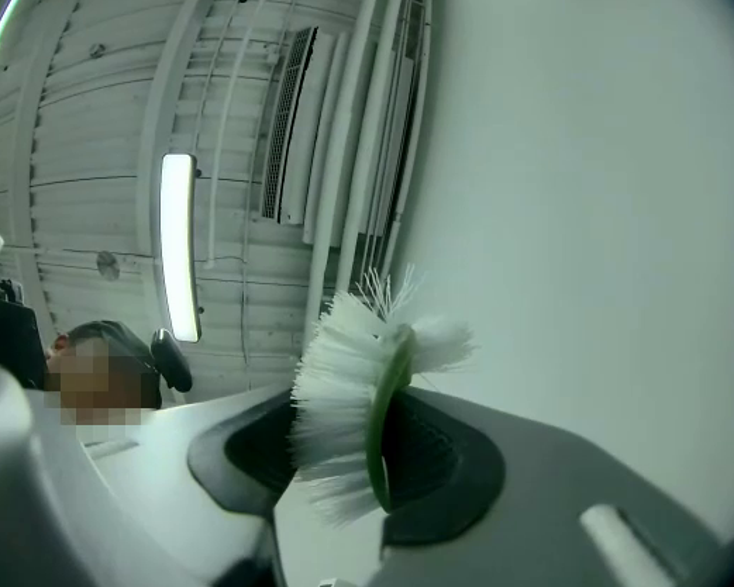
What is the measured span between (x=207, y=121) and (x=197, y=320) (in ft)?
4.369

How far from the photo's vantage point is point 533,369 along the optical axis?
0.556 metres

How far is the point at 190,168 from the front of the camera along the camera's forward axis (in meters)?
0.799

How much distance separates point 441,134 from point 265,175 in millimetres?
1032

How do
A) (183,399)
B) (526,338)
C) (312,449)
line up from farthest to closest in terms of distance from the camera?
1. (183,399)
2. (526,338)
3. (312,449)

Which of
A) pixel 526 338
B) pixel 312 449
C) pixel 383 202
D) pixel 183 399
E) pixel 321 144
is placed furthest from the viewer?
pixel 183 399

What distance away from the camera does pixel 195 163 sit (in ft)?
2.661

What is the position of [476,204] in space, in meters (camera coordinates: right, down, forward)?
(0.456, -0.359, 0.785)

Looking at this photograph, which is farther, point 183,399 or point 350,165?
point 183,399

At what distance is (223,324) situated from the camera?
1.517 meters

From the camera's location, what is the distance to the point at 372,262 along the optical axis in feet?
4.618

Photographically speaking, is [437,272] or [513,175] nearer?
[513,175]

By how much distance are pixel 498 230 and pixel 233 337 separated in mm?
1930

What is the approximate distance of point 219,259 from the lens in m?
1.311

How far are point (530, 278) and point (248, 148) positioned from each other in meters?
1.646

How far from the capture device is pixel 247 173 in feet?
3.786

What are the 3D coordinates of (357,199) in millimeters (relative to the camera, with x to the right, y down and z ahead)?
(-51, -527, 1118)

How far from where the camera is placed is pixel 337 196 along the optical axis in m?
1.135

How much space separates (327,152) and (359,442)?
126.2 cm

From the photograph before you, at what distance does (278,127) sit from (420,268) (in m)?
1.154

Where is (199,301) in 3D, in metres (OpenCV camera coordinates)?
(-1.301, 0.082, 1.381)

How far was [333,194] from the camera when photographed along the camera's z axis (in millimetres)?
1076

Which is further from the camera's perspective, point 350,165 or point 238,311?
point 238,311
